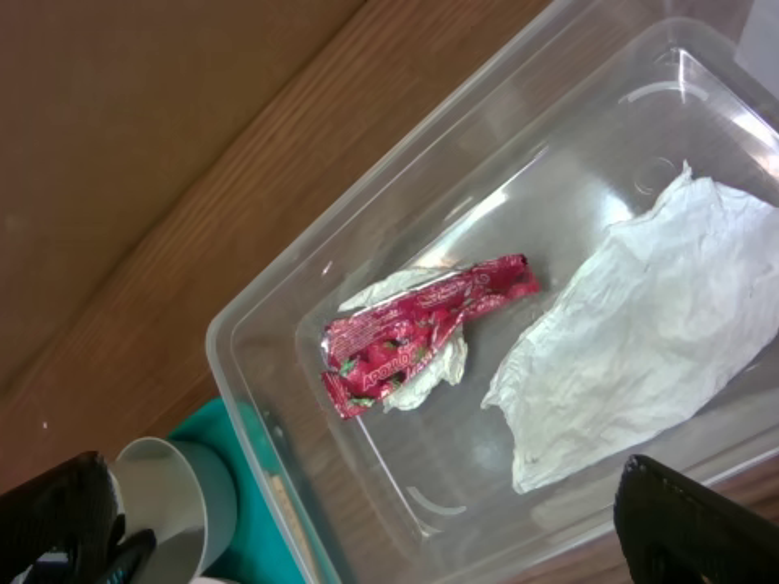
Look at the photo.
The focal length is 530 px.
[request] In standard image coordinates, is the x value of the white napkin at (697, 278) less than half the image width?
[reply] No
[request] Is the white napkin at (697, 278)'s pixel x-coordinate less than half the image width?
[reply] No
